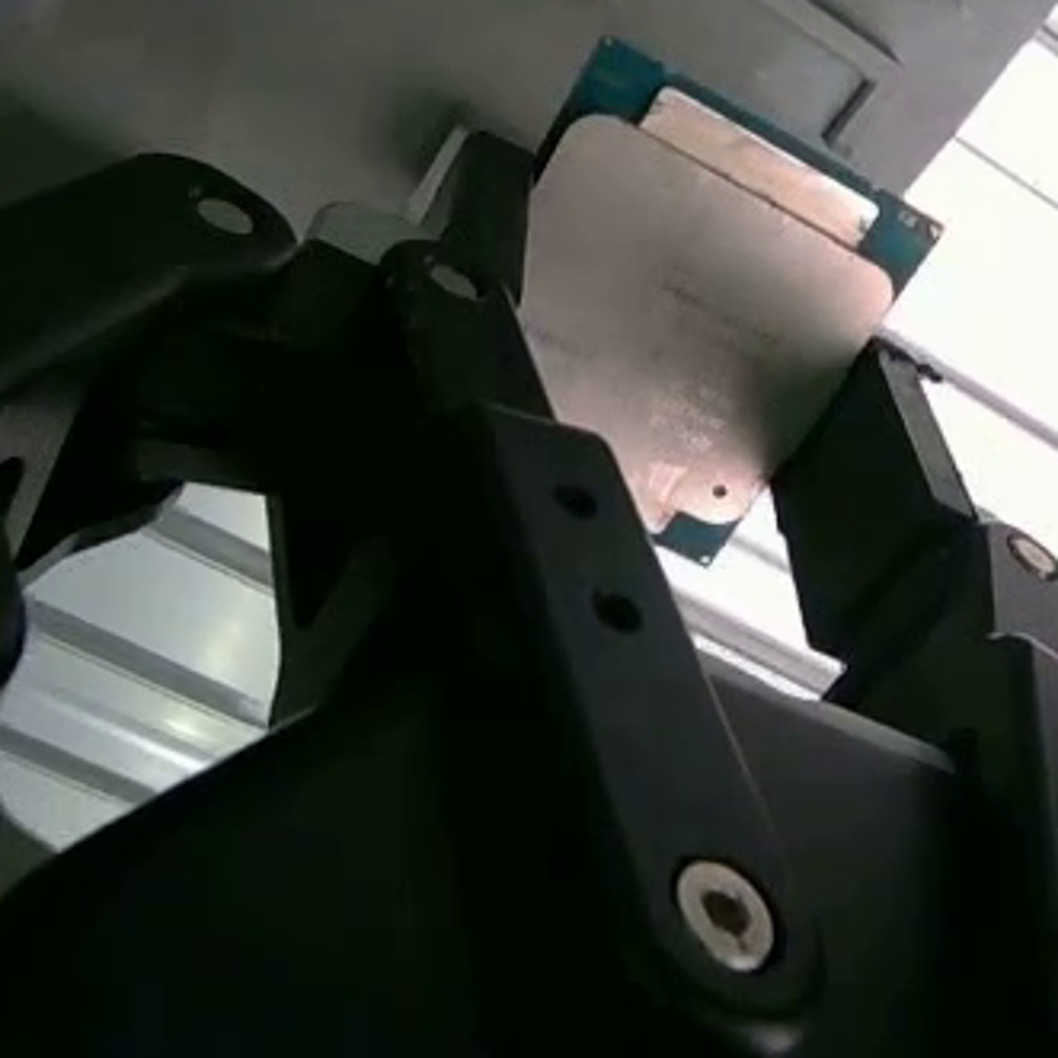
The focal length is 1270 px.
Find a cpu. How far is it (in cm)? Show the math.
Position in the image: (707, 289)
Edge pixels: (524, 201), (825, 401)
Span in pixels = √((825 - 524)² + (401 - 201)²) = 361 px
True span ≈ 4.2 cm
Depth = focal length · true span / span in pixels = 1270 · 4.2 / 361 = 14.8 cm
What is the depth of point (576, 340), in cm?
14.3
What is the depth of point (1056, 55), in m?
0.222
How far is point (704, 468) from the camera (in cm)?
15.0
